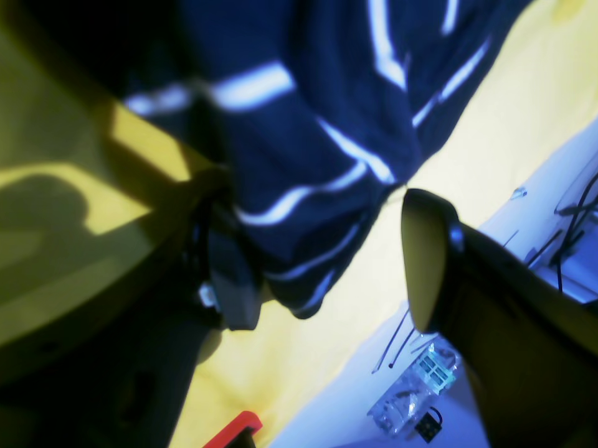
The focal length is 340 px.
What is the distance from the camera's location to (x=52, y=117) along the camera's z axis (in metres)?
0.072

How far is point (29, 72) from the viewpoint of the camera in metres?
0.066

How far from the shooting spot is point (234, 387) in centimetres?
18.9

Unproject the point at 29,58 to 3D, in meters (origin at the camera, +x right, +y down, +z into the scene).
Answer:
(-0.048, -0.030, 0.065)

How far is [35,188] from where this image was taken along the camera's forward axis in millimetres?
78

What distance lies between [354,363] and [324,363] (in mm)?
64

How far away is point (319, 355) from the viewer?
235 mm

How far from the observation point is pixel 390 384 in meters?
0.517

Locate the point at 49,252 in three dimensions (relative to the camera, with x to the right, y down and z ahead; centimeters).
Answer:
(-5.6, 0.7, 8.2)

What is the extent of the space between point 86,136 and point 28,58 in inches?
0.60

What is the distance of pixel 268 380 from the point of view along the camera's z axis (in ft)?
0.692

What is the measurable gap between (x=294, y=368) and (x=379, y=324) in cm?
7.7

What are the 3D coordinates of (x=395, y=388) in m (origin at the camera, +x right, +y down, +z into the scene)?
(0.151, 0.256, 0.519)

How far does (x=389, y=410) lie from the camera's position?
52.0cm

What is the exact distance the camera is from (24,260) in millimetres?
86
